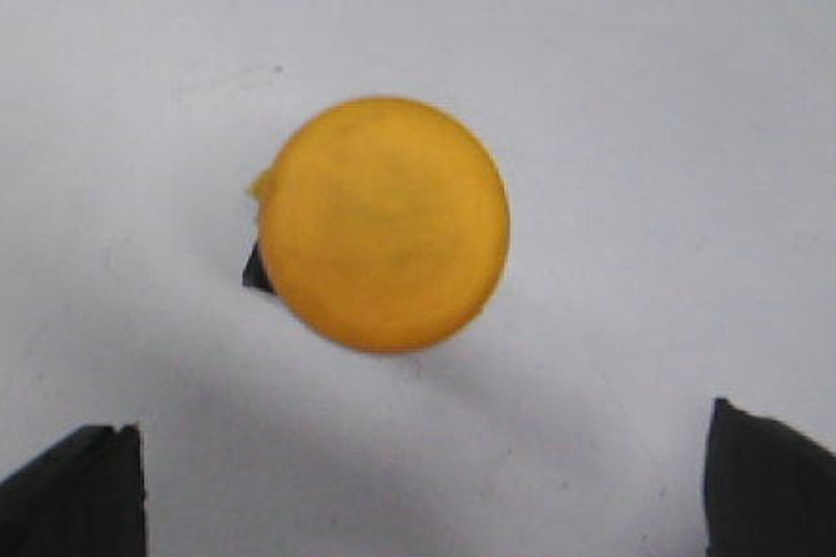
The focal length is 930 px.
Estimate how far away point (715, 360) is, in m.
0.230
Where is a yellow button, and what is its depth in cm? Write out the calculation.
Position in the image: (387, 226)
Edges: (381, 97), (381, 353)
Apparent size = 353 − 97 = 256 px
Real size ≈ 3.9 cm
Depth = focal length × real size / apparent size = 930 × 3.9 / 256 = 14.2 cm
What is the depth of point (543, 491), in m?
0.219
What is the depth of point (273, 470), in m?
0.208
